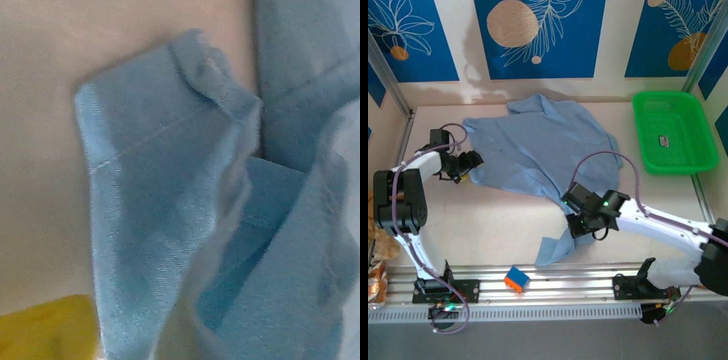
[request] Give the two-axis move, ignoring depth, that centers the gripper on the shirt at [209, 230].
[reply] left: 0.7cm; up: 0.6cm
